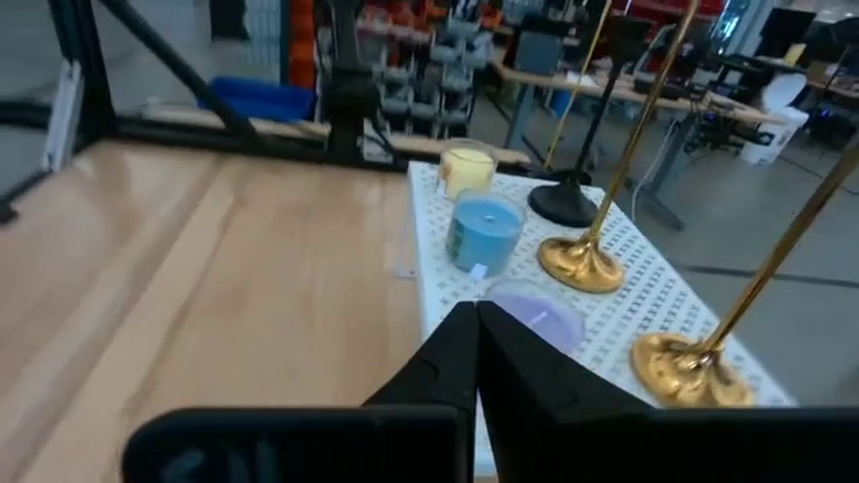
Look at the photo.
Input: From the camera's view, to catch the brass candlestick at (678, 366) before it topples sideways into the blue candle at (487, 222), put the support on its left or right side?
Output: left
Input: From the camera's view, does putting your hand on the right side of the blue candle at (487, 222) and pushing move the blue candle at (487, 222) toward the brass candlestick at (678, 366)?
Output: no
